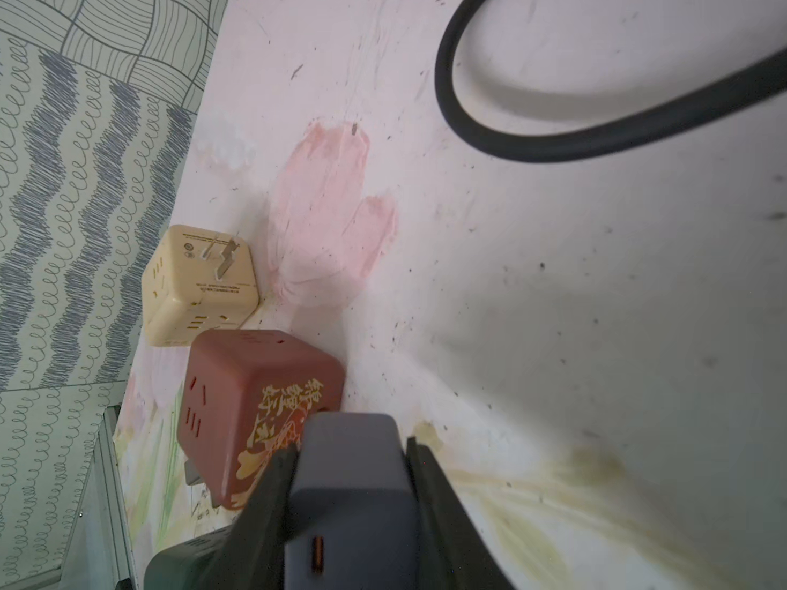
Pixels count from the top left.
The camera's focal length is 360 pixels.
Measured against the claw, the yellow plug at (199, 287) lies left.
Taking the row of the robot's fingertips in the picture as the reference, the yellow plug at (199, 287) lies above it.
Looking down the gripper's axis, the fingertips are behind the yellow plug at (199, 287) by 0.12 meters.
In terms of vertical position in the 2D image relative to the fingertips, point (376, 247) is further up.
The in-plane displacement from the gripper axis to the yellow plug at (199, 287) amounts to 0.09 meters left and 0.02 meters down.
